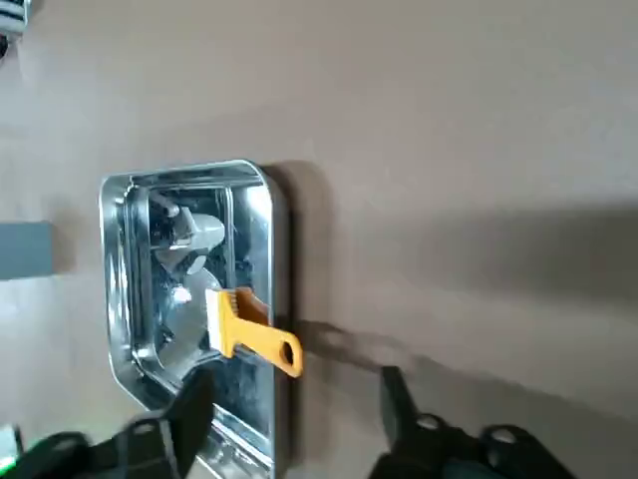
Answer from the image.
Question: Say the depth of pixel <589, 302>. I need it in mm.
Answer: 121 mm.

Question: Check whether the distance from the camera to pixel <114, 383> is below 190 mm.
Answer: No.

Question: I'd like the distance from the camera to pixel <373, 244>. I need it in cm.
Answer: 18.0 cm.

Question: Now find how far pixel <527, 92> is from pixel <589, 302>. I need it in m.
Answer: 0.072 m.

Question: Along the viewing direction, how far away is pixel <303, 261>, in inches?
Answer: 8.4 in.

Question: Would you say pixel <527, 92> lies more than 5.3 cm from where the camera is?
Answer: Yes.

